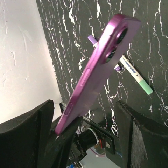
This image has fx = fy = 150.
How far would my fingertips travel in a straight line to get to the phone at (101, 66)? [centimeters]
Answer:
The phone at (101, 66) is 4.1 cm away.
